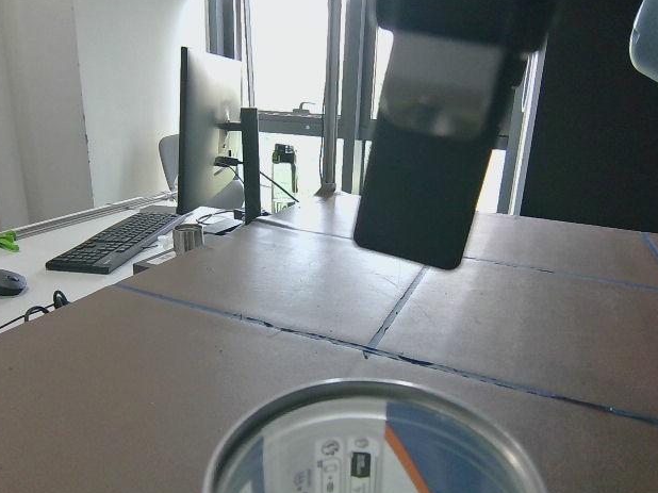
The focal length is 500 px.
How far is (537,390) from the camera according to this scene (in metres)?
0.515

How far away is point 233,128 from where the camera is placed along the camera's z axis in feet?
3.963

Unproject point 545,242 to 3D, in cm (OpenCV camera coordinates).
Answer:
(45.6, -0.9, 104.5)

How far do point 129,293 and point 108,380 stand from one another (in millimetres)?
228

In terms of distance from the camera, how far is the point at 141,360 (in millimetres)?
539

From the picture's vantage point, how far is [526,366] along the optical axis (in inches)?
21.97

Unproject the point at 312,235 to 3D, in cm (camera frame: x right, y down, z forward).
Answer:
(-3.4, -2.2, 101.5)

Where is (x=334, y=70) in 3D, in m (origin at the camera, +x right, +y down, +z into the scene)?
(0.015, -0.460, 1.302)

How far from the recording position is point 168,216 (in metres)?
1.400

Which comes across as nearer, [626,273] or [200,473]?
[200,473]

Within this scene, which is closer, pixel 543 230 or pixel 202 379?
pixel 202 379

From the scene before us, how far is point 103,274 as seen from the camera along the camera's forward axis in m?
1.022

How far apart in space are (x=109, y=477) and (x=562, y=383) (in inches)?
17.56

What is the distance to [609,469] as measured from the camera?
0.408 meters

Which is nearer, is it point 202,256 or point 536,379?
point 536,379

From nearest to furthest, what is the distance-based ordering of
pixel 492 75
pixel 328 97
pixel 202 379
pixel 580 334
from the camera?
1. pixel 492 75
2. pixel 202 379
3. pixel 580 334
4. pixel 328 97

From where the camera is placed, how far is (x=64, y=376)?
0.501m

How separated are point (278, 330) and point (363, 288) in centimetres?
18.9

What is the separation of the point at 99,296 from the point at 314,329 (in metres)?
0.312

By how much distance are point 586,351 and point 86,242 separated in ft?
3.475

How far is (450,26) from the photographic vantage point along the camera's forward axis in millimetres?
135

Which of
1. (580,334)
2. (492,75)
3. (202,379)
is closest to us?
(492,75)

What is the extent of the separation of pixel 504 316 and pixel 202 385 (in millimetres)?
413
